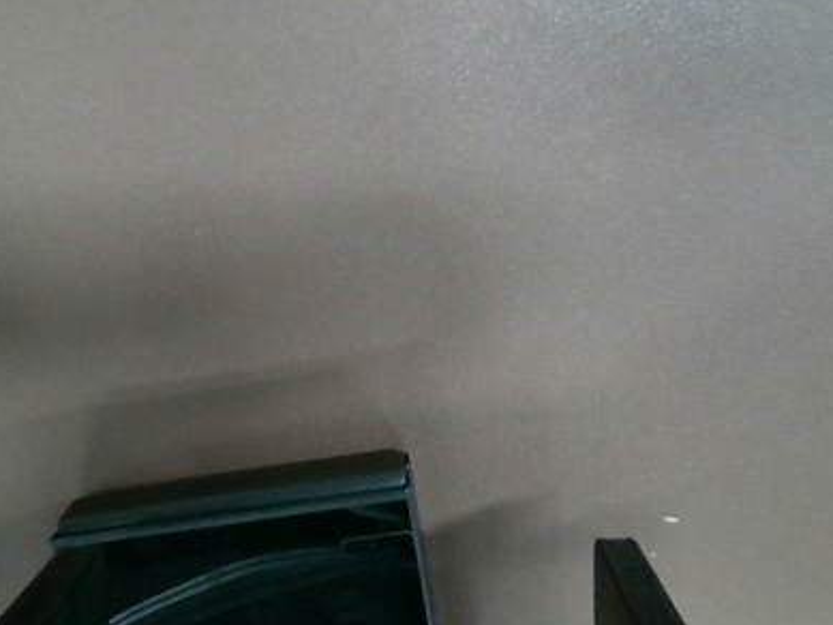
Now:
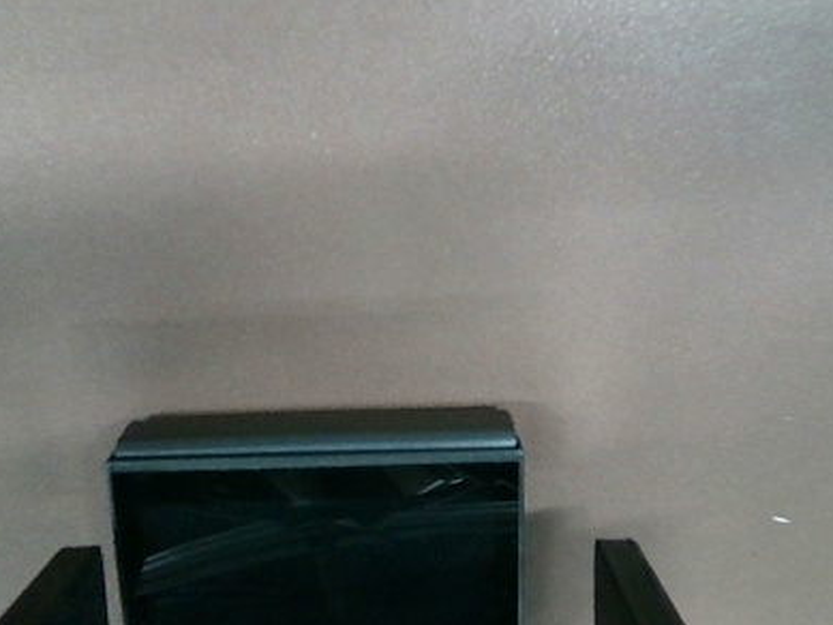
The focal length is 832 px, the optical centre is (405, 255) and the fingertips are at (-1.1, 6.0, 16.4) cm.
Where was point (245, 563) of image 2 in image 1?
[186, 615]
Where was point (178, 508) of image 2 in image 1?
[122, 571]
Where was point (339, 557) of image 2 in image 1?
[266, 601]
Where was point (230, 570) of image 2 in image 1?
[174, 623]
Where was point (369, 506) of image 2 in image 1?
[287, 551]
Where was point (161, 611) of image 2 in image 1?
out of view
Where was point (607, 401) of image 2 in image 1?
[494, 429]
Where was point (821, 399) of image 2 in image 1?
[689, 406]
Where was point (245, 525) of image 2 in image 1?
[183, 582]
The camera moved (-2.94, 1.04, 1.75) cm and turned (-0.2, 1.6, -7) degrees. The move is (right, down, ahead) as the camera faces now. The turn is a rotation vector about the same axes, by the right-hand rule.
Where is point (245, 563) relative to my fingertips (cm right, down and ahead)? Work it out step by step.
Same point in image 1: (186, 615)
Lens distortion: small
With the camera's turn undone = (186, 615) rotated by (0.2, -1.6, 7) degrees = (119, 584)
Disparity in x = 119 - 245 = -126 px
Pixels from centre = 119 - 405 = -286 px
Depth = (focal length * move right - pixels from centre * move ahead) / disparity = (832 * (-2.94) - (-286) * 1.75) / (-126) = (-2446.08 - (-500.5)) / (-126) = -1945.58 / (-126) = 15.4 cm
Right of the camera = (x - centre x) * depth / focal length = (245 - 405) * 15.4 / 832 = -3.0 cm
Down from the camera = (y - centre y) * depth / focal length = (563 - 255) * 15.4 / 832 = 5.7 cm
From the fingertips = (right, down, depth) - fingertips = (-3.0, 5.7, 15.4) - (-1.1, 6.0, 16.4) = (-1.9, -0.3, -1.0) cm
Would closing now pinch that exact spot? yes
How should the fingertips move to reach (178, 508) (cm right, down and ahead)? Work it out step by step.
Same point in image 1: (122, 571)
Lens distortion: small
With the camera's turn undone = (122, 571) rotated by (0.2, -1.6, 7) degrees = (60, 532)
Disparity in x = 60 - 178 = -118 px
Pixels from centre = 60 - 405 = -345 px
Depth = (focal length * move right - pixels from centre * move ahead) / disparity = (832 * (-2.94) - (-345) * 1.75) / (-118) = (-2446.08 - (-603.75)) / (-118) = -1842.33 / (-118) = 15.6 cm
Right of the camera = (x - centre x) * depth / focal length = (178 - 405) * 15.6 / 832 = -4.3 cm
Down from the camera = (y - centre y) * depth / focal length = (508 - 255) * 15.6 / 832 = 4.7 cm
From the fingertips = (right, down, depth) - fingertips = (-4.3, 4.7, 15.6) - (-1.1, 6.0, 16.4) = (-3.2, -1.3, -0.8) cm
Would closing now pinch that exact spot? maybe
